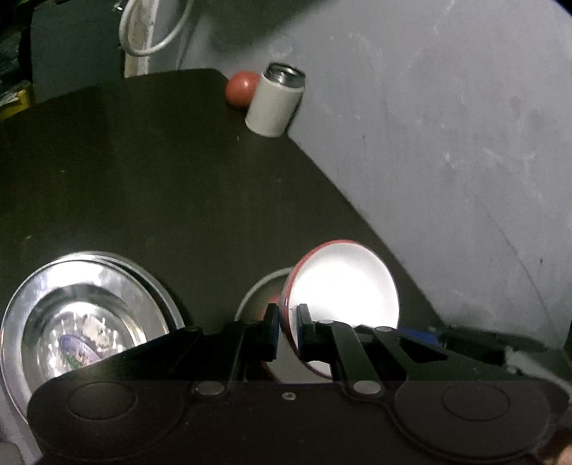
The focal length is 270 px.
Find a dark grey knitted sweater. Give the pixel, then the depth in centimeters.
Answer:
Not in frame
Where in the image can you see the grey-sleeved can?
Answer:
275,100
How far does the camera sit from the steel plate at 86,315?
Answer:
17.1 cm
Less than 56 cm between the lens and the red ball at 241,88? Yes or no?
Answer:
Yes
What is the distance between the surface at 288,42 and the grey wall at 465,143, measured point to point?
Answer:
30.5 cm
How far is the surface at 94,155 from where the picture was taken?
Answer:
26.1 cm
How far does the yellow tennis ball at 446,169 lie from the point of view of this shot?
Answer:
No yellow tennis ball in view
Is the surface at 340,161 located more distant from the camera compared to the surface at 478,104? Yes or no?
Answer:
Yes
